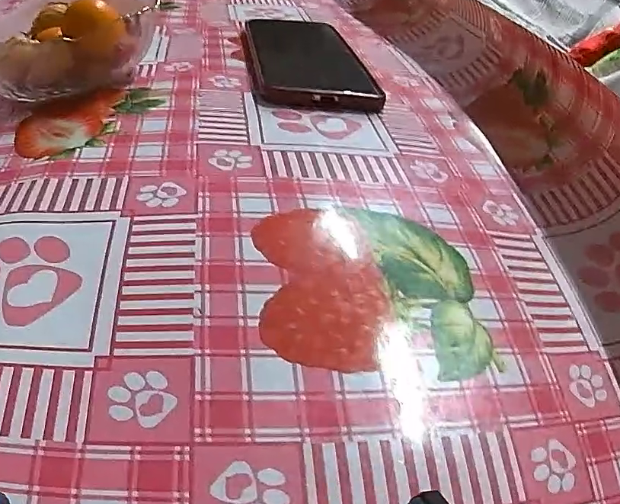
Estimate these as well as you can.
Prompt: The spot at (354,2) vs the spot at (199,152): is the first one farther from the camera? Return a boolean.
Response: true

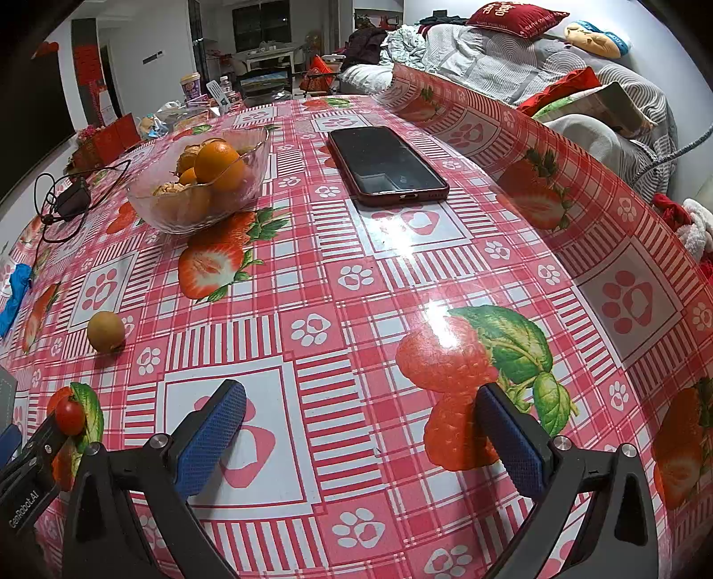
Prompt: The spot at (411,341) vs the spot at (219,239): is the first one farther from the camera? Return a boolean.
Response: false

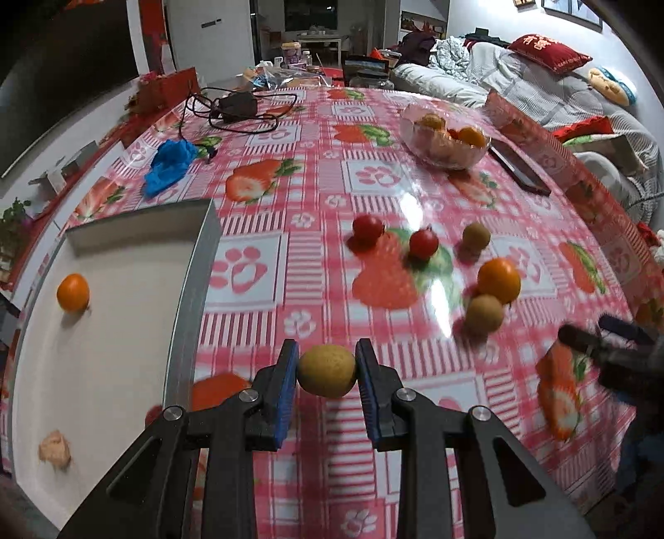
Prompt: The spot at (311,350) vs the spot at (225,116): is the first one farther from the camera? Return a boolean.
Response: false

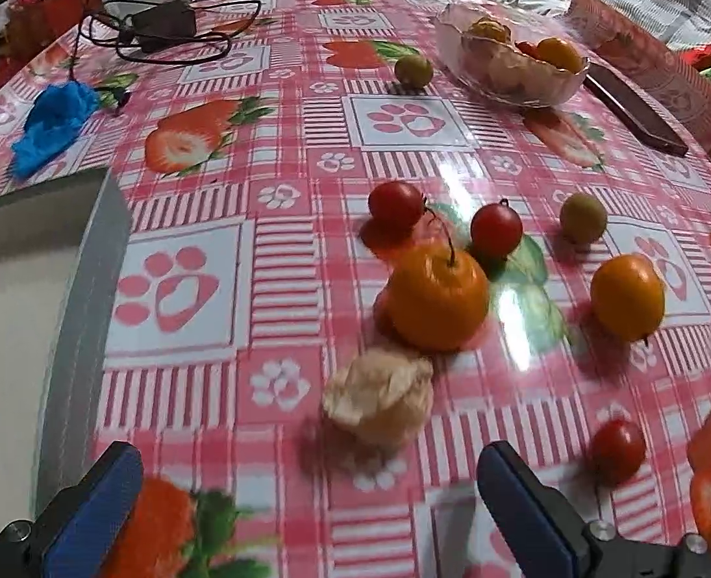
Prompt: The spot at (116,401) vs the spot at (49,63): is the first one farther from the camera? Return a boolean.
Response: false

